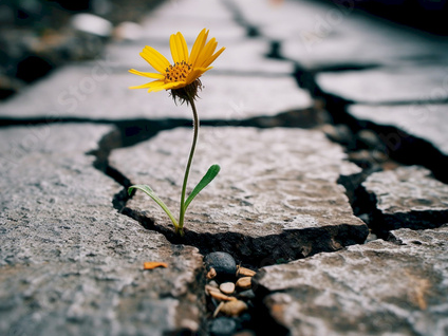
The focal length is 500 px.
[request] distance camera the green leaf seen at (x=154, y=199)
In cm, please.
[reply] 22.7
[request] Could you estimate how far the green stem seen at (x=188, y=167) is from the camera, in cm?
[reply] 22.6
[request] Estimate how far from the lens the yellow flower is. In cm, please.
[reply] 22.0
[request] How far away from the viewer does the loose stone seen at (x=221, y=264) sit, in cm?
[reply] 22.4
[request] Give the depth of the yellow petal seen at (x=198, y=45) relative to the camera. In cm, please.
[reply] 21.7
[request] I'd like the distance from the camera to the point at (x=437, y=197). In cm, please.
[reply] 27.4
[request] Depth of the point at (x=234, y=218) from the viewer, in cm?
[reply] 25.1
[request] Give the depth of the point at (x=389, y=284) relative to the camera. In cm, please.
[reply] 19.8
